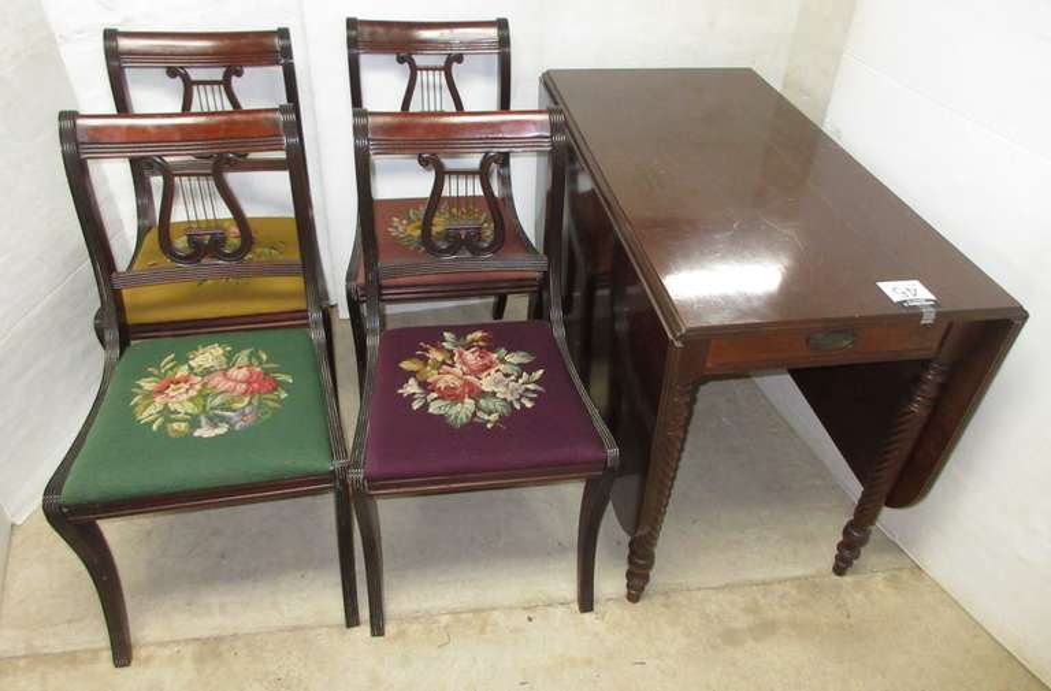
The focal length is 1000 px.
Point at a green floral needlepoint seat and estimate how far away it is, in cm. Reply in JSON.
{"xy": [204, 416], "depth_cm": 172.2}
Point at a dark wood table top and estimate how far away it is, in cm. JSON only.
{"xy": [753, 208], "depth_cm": 175.9}
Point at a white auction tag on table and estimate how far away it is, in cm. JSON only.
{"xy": [912, 297], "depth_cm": 155.4}
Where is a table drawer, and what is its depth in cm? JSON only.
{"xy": [821, 345], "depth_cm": 156.1}
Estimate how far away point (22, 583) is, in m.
1.919
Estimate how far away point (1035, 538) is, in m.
1.754
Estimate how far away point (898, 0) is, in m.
1.918
